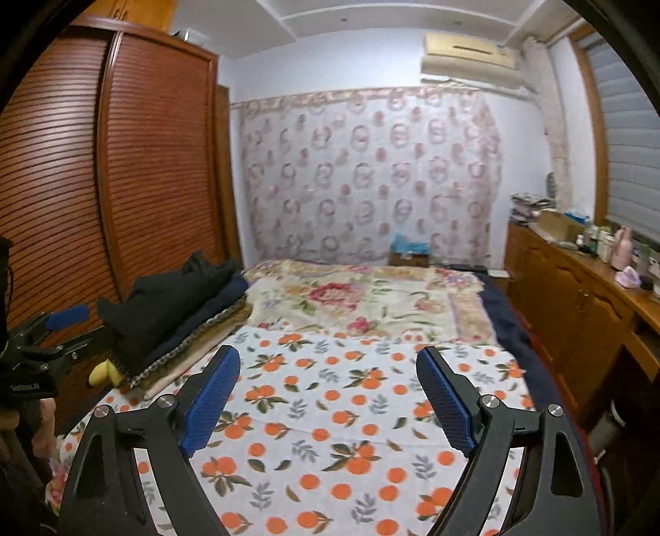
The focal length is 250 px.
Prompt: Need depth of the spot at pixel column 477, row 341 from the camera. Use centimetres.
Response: It's about 79.8 cm away.

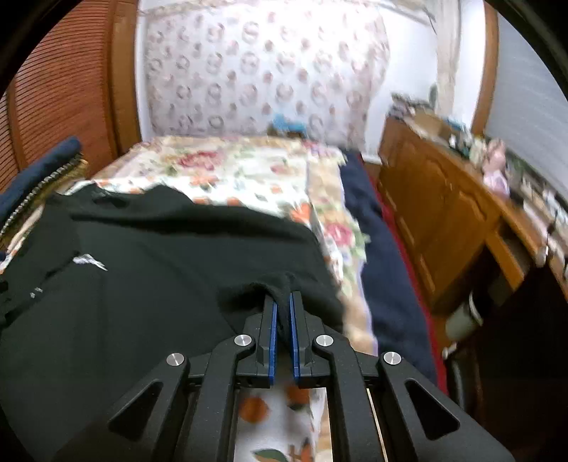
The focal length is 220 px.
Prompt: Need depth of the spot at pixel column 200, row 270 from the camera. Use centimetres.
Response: It's about 18.0 cm away.

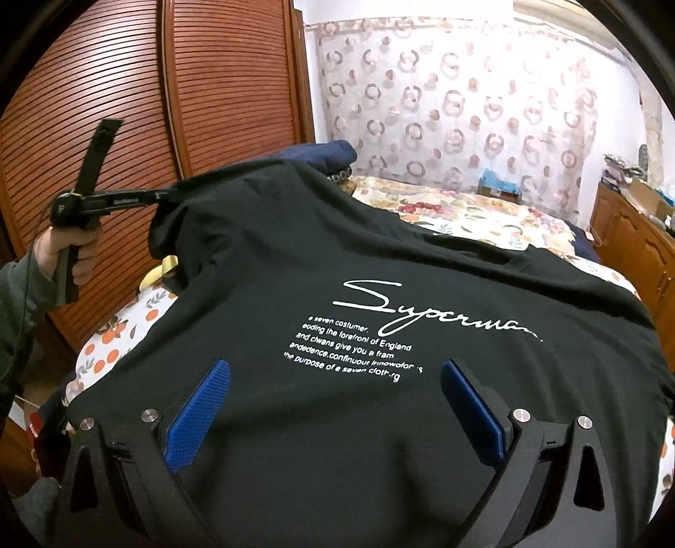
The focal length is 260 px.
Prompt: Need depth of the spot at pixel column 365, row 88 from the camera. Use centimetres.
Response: It's about 165.5 cm away.

